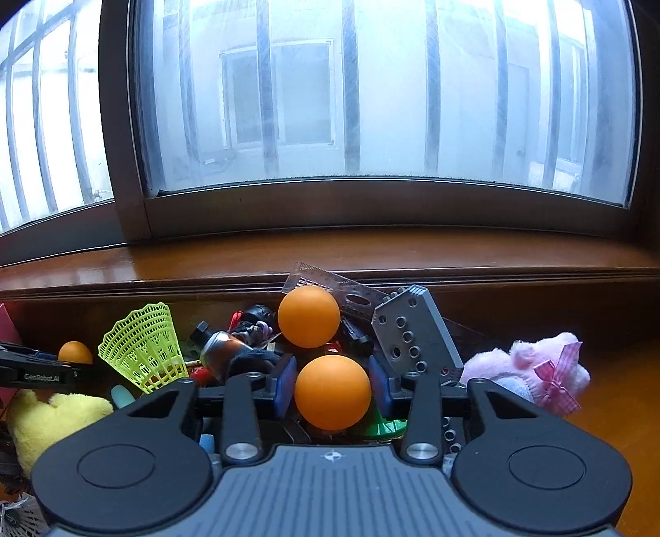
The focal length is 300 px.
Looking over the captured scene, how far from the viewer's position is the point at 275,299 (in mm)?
217

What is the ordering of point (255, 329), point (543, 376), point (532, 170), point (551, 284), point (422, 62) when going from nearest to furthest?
point (543, 376) → point (255, 329) → point (551, 284) → point (422, 62) → point (532, 170)

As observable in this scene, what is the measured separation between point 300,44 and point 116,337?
39.8 centimetres

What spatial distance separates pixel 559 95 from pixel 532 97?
2.60 inches

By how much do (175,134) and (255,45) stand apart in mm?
164

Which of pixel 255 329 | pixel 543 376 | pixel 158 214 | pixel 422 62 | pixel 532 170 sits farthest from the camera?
pixel 532 170

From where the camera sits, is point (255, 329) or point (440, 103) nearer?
point (255, 329)

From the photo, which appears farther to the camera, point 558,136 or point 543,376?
point 558,136

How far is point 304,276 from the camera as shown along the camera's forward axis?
19.5cm

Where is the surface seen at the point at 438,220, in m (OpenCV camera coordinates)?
(0.109, -0.068, 0.301)

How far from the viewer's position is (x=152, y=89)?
0.24 meters

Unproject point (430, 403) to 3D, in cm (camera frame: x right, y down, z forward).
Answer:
(2.7, 3.2, 7.7)

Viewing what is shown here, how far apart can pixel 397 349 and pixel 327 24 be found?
0.41 metres

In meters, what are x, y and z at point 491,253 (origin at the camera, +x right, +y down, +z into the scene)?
(0.141, -0.030, 0.248)

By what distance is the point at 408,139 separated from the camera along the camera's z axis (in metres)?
0.39

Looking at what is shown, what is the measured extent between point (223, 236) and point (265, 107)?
0.21 metres

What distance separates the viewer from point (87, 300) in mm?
215

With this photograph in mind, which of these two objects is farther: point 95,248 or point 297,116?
point 297,116

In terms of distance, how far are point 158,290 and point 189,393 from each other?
0.18 meters

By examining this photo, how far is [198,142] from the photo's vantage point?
373 mm

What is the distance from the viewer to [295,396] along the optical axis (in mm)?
142

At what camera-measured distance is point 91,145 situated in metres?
0.35

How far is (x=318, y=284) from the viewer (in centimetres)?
19.5
